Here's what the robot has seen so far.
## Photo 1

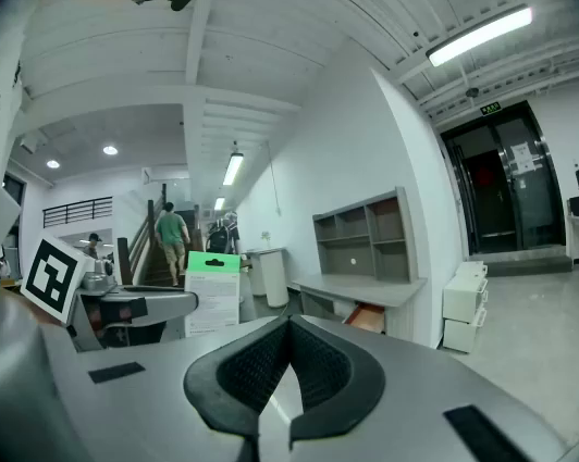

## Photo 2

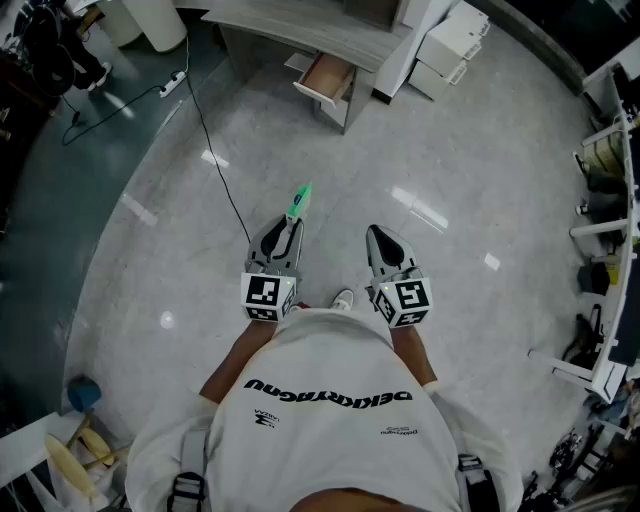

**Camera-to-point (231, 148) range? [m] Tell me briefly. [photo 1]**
Estimated at 2.60 meters.

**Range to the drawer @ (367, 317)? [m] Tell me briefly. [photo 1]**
About 0.83 meters.

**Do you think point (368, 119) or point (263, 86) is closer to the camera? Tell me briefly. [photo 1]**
Point (368, 119) is closer to the camera.

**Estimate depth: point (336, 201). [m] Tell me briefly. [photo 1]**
Somewhere near 1.47 meters.

